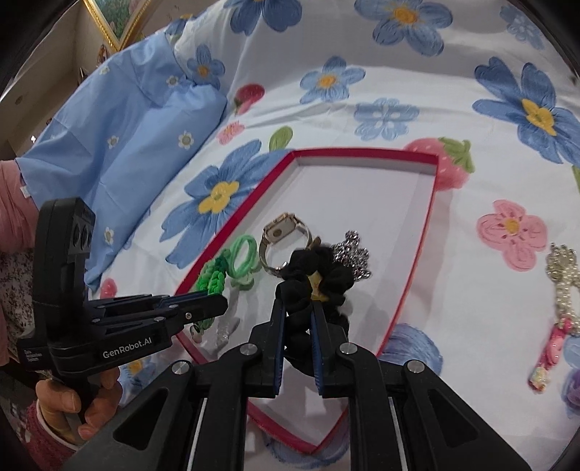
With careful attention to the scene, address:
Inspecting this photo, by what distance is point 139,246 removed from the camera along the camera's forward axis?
38.6 centimetres

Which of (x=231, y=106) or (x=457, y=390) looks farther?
(x=231, y=106)

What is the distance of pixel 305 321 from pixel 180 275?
0.23 meters

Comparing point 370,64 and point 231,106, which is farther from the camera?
point 231,106

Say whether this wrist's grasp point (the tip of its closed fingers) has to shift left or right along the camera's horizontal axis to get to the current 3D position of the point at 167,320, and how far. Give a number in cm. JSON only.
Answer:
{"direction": "left", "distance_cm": 8.2}

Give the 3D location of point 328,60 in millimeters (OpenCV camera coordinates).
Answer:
(69, -393, 339)

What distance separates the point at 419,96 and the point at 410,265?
0.31 meters

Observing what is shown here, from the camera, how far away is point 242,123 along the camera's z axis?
1.553 ft

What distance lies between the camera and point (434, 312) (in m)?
0.13

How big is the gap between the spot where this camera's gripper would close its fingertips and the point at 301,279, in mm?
19

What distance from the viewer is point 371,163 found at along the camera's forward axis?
0.25 meters

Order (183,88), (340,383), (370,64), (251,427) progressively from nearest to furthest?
(340,383)
(251,427)
(370,64)
(183,88)

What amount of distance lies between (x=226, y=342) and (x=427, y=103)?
42.6cm

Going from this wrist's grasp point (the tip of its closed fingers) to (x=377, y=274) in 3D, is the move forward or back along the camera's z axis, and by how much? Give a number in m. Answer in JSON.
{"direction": "forward", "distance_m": 0.045}

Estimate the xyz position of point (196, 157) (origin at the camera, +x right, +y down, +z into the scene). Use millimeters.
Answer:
(-249, -230, 492)

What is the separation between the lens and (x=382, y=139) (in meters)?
0.29

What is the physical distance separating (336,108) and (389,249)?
11.64 inches

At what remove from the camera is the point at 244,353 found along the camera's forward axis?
2.87 inches

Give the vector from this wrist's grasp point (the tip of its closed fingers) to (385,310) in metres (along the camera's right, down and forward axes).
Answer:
(0.067, 0.010, 0.024)

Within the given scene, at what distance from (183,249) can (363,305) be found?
275 mm

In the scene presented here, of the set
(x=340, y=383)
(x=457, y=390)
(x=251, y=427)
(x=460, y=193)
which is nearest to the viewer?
(x=340, y=383)

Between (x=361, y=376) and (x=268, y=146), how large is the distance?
1.320 ft

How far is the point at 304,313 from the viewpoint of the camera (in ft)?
0.38

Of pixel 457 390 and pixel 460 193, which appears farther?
pixel 460 193

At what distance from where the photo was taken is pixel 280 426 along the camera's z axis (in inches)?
4.72

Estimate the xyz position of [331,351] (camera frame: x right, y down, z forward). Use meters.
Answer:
(0.013, 0.038, 0.075)

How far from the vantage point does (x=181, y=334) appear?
193mm
